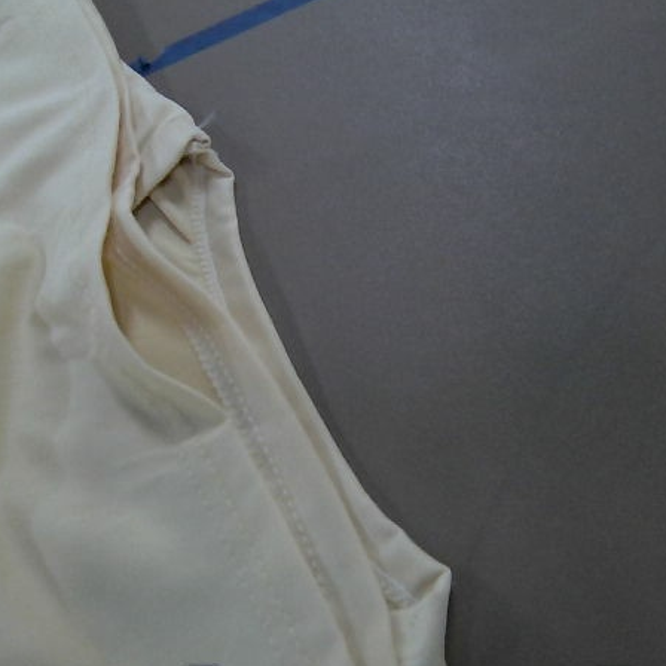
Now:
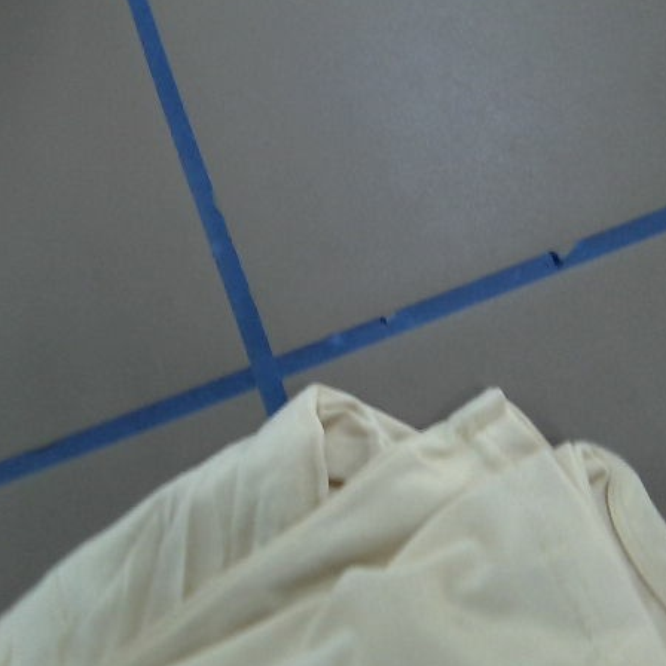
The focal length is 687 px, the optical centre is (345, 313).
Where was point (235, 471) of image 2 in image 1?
out of view
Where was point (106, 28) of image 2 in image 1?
out of view
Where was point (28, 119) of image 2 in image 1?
out of view
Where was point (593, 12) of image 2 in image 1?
out of view
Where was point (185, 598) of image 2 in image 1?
out of view
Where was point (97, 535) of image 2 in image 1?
out of view
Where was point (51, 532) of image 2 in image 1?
out of view
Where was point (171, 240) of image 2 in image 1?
out of view
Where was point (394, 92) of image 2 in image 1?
out of view
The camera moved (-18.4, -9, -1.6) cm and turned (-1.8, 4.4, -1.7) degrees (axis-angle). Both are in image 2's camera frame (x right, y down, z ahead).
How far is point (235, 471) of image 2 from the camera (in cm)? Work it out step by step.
In image 1: out of view, so can't triangulate
Estimated depth ≈ 24.9 cm
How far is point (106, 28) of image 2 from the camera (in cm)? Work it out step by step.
In image 1: out of view, so can't triangulate
Estimated depth ≈ 35.4 cm
